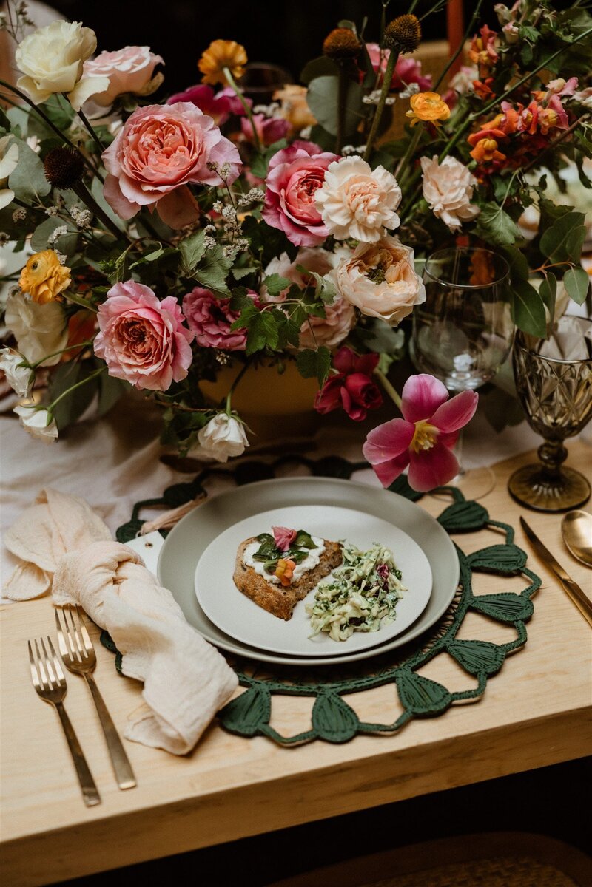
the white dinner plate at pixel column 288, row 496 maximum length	28.2 centimetres
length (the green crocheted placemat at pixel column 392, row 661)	36.3 centimetres
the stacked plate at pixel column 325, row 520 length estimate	27.6 centimetres
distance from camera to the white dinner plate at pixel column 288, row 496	125.8 centimetres
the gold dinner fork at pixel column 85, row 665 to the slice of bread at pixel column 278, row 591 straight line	17.7 centimetres
